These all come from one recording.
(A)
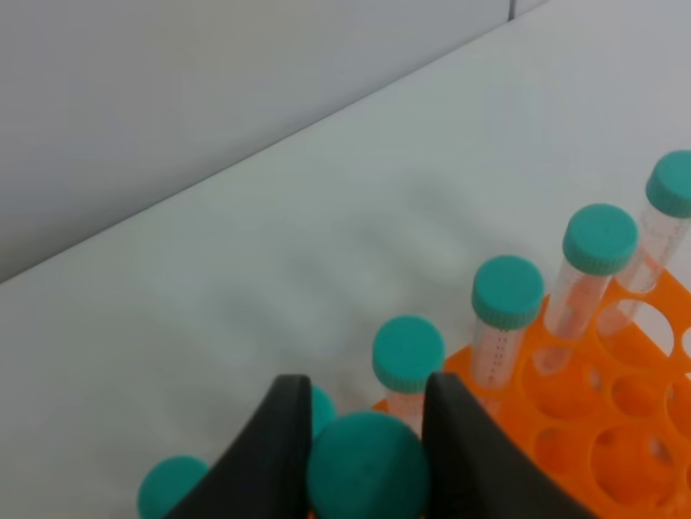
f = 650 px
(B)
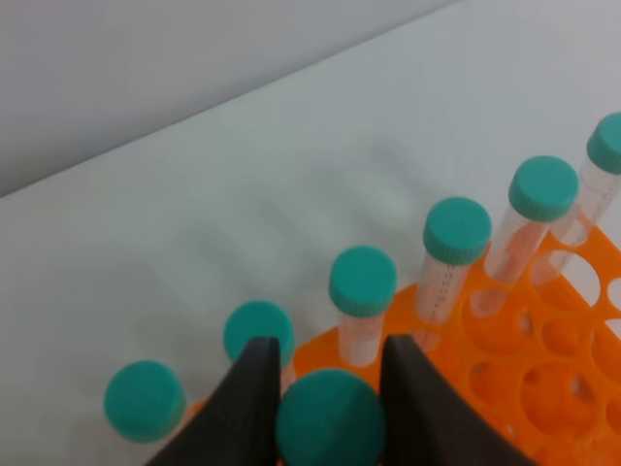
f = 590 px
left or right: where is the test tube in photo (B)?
right
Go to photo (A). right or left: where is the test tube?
right
